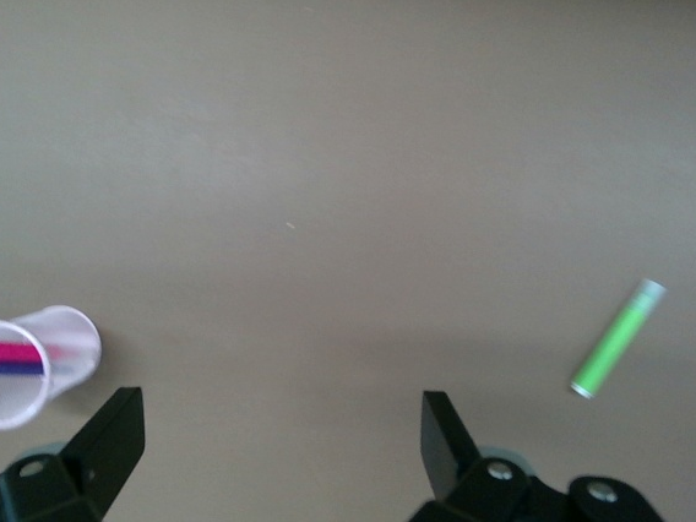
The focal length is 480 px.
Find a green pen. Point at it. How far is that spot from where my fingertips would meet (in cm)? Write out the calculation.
Where the fingertips would meet: pixel (288, 402), depth ≈ 16.4 cm
Green pen: pixel (647, 295), depth ≈ 46.2 cm
Forward = object depth − fingertip depth = 46.2 − 16.4 = 29.8 cm
Right of the fingertips ≈ 33.3 cm
Down from the fingertips ≈ 0.5 cm
Straight-line distance = √(forward² + right² + down²) = √(29.8² + 33.3² + 0.5²) = 44.7 cm
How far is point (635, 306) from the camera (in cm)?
46.2
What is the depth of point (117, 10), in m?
0.490
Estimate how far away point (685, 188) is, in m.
0.467
